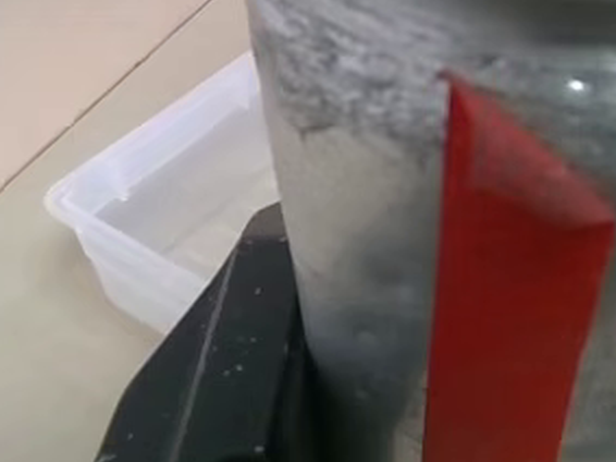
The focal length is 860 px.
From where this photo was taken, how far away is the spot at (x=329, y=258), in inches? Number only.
2.4
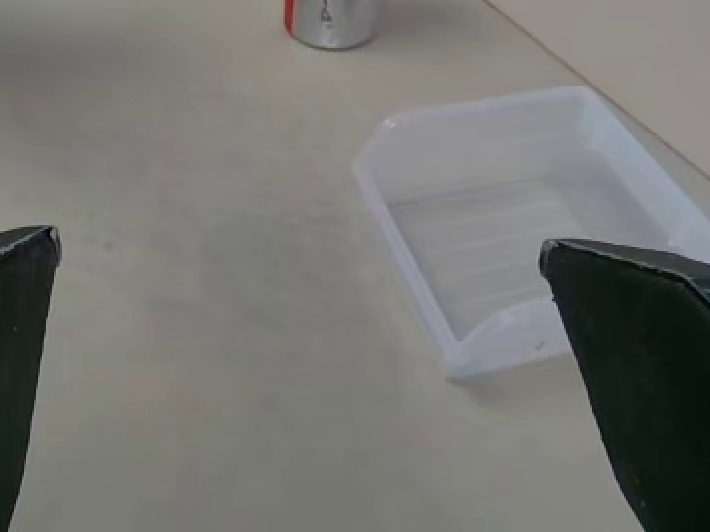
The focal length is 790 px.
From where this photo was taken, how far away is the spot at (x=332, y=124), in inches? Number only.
15.1
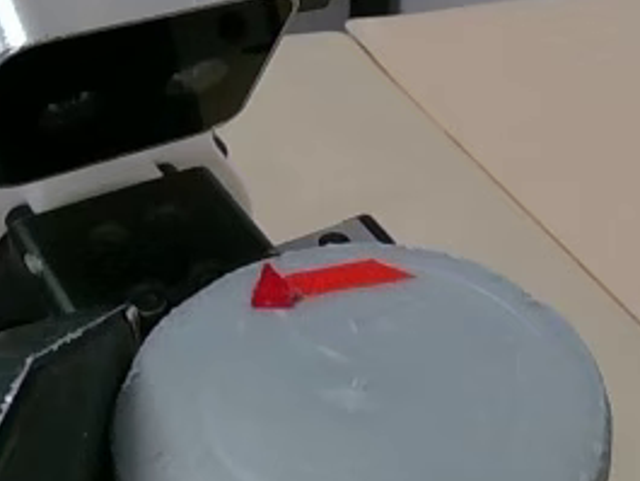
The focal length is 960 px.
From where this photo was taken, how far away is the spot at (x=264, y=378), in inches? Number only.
3.6
